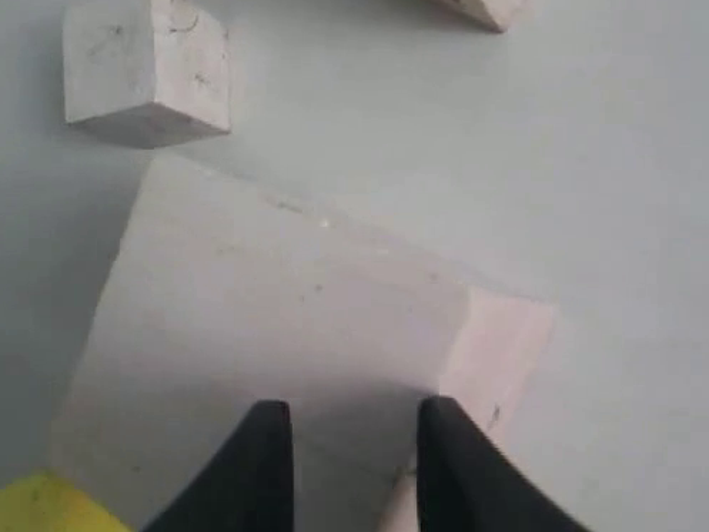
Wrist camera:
(1) i need the depth for point [431, 401]
Give it in cm. Round it. Number only.
Solution: 12
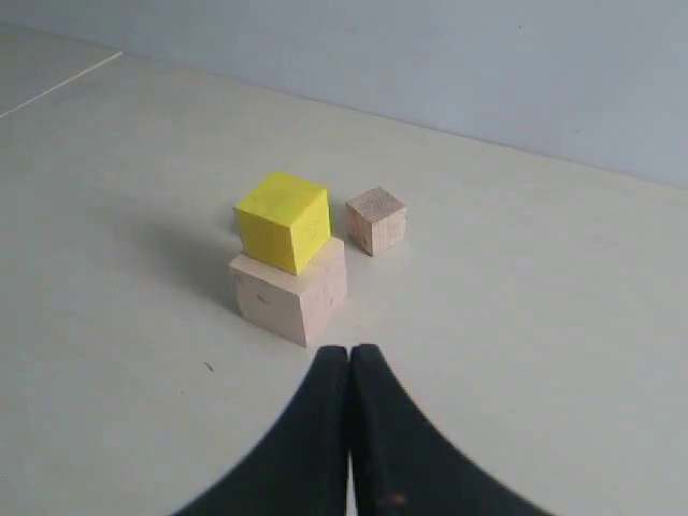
(2) i need the depth for point [541, 368]
Give it in cm. Round it. Number only.
Solution: 48
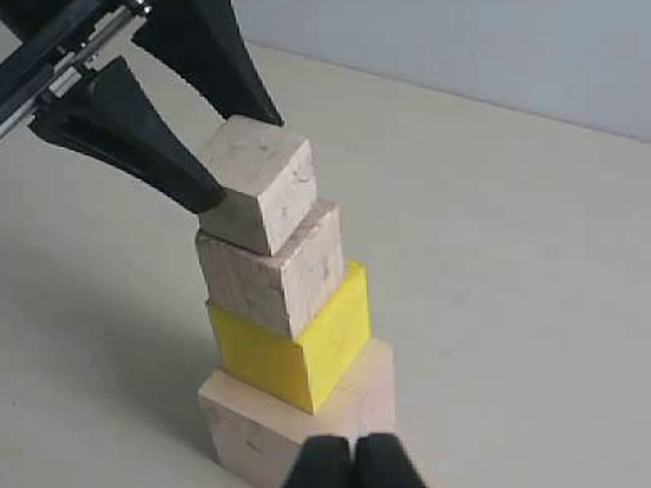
(3) i need the depth for point [374, 248]
Give it in cm. Round it. Number only.
Solution: 64
